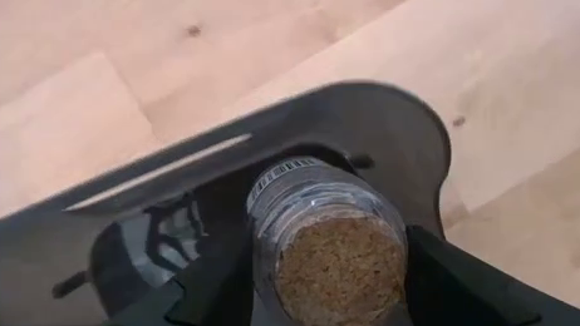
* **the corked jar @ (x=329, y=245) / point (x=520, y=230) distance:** 13.2 centimeters
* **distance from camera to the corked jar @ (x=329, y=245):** 8.9 centimeters
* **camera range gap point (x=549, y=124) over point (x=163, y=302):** 11.5 centimeters
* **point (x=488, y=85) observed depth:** 17.9 centimeters
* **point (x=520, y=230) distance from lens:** 18.1 centimeters
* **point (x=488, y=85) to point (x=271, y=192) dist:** 12.2 centimeters
